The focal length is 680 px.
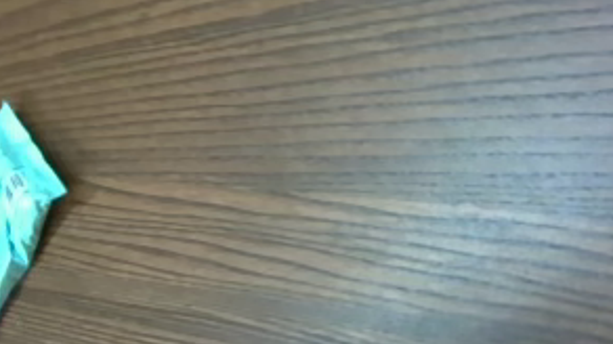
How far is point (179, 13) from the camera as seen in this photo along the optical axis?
40.2 cm

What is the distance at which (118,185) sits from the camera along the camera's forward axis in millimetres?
400

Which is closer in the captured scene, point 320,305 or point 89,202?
point 320,305

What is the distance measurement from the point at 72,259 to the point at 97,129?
8.2 centimetres

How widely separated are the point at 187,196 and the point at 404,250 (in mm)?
124

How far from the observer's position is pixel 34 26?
1.421 ft

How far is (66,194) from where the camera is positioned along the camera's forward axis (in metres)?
0.411

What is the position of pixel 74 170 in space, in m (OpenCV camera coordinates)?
(-0.145, -0.001, 0.410)

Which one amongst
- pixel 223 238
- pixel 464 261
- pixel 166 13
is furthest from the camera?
pixel 166 13

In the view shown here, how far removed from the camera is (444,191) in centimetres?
34.7

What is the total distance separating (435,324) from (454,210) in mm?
55

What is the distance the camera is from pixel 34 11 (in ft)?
1.425

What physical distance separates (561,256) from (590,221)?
0.020 meters

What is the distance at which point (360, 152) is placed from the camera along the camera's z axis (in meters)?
0.361

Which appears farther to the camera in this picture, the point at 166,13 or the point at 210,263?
the point at 166,13

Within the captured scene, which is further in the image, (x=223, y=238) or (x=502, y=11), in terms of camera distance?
(x=223, y=238)

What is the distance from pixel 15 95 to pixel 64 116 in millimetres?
44

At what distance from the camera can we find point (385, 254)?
13.83 inches

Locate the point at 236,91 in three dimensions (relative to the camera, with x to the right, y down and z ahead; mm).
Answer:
(-41, -45, 385)

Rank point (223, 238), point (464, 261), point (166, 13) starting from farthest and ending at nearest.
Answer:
1. point (166, 13)
2. point (223, 238)
3. point (464, 261)

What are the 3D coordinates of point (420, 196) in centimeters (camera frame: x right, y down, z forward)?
(5.4, 1.2, 35.0)

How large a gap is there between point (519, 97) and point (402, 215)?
0.253 ft

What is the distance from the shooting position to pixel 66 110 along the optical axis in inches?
16.45
